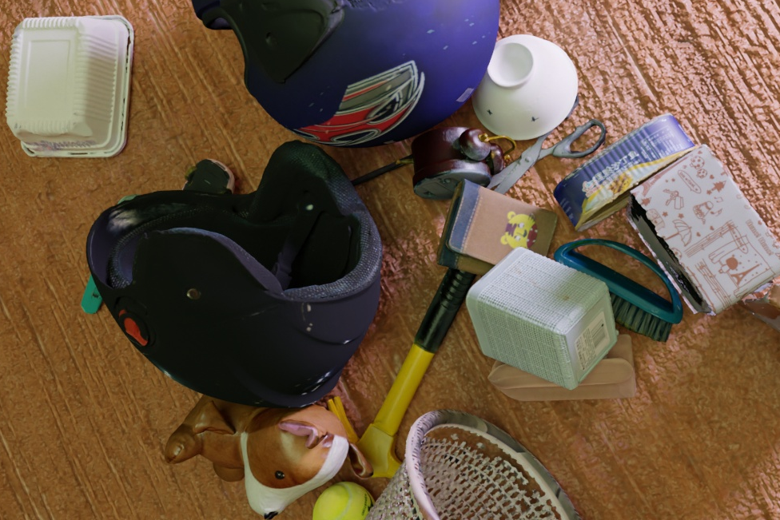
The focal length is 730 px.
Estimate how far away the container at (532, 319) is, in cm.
69.7
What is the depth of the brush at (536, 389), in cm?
74.0
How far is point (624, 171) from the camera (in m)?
0.72
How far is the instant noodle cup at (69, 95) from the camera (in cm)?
86.1
